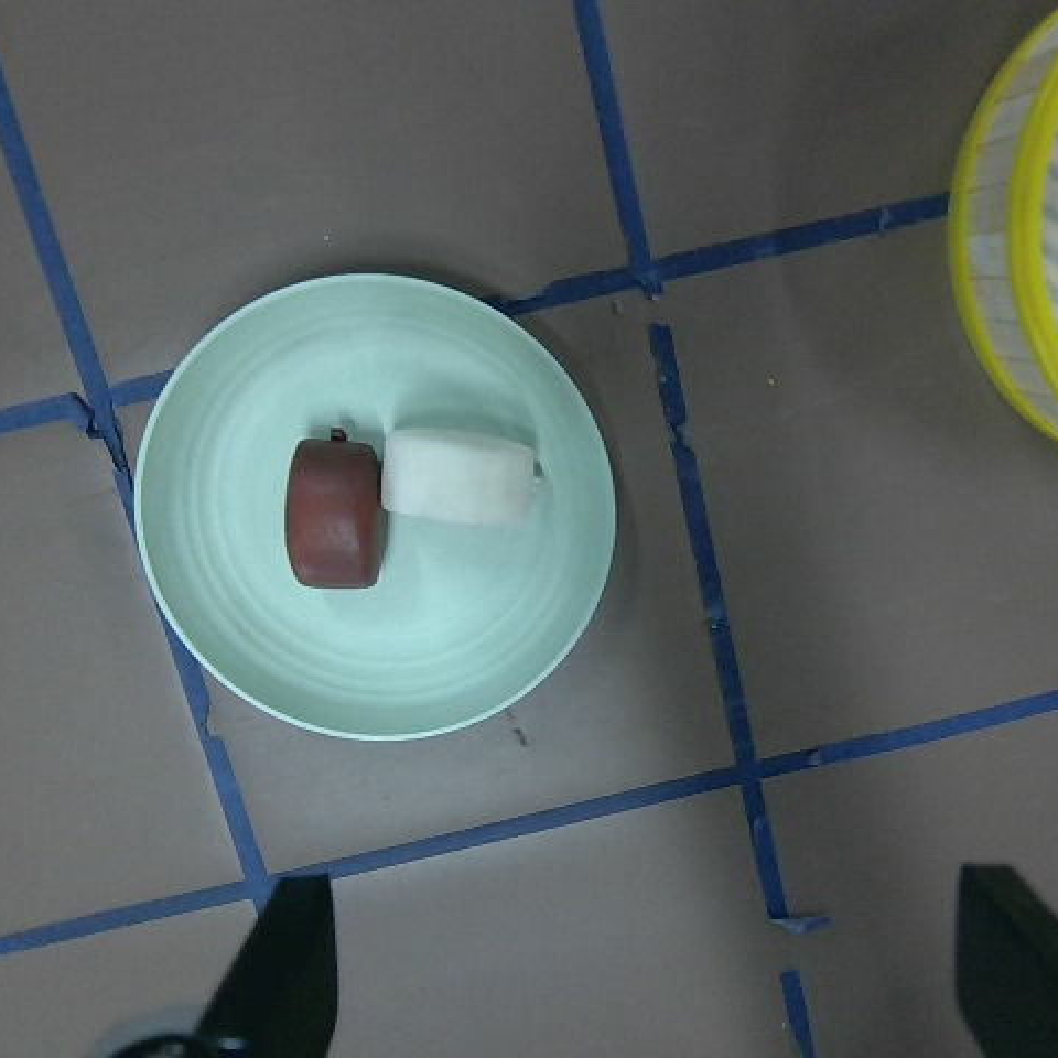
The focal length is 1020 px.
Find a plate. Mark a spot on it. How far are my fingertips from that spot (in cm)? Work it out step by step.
Where the fingertips would meet: at (638, 899), depth ≈ 16.0 cm
Plate: at (472, 611), depth ≈ 46.1 cm
Forward = object depth - fingertip depth = 46.1 - 16.0 = 30.1 cm
Right of the fingertips ≈ -5.1 cm
Down from the fingertips ≈ -2.2 cm
Straight-line distance = √(forward² + right² + down²) = √(30.1² + (-5.1)² + (-2.2)²) = 30.6 cm
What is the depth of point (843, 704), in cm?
49.1
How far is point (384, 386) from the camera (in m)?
0.439
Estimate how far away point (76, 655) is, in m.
0.462
